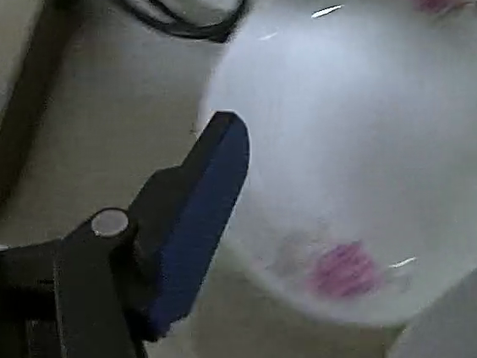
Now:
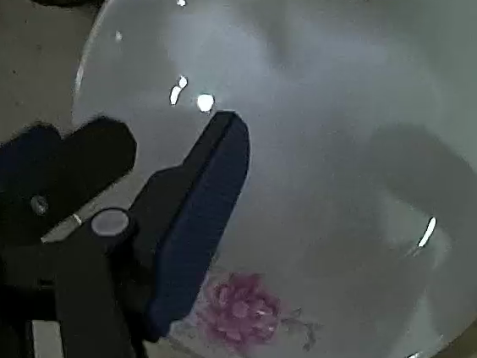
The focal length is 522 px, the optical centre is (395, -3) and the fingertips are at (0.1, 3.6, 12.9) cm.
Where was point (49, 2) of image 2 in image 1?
[176, 35]
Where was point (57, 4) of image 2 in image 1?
[183, 36]
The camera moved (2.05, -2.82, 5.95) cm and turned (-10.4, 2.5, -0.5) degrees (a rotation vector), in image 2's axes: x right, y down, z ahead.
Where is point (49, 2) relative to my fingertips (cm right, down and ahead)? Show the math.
Same point in image 1: (176, 35)
Lens distortion: too large to triangulate
Estimated depth ≈ 18.8 cm
Right of the camera ≈ -14.8 cm
Down from the camera ≈ 0.2 cm
From the fingertips = (right, down, depth) - fingertips = (-14.8, 0.2, 18.8) - (0.1, 3.6, 12.9) = (-14.9, -3.4, 5.9) cm
Would the fingertips close on that exact spot? no
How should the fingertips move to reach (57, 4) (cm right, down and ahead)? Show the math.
Same point in image 1: (183, 36)
Lens distortion: too large to triangulate
Estimated depth ≈ 18.7 cm
Right of the camera ≈ -14.3 cm
Down from the camera ≈ 0.3 cm
From the fingertips = (right, down, depth) - fingertips = (-14.3, 0.3, 18.7) - (0.1, 3.6, 12.9) = (-14.4, -3.3, 5.8) cm
Would the fingertips close on that exact spot? no
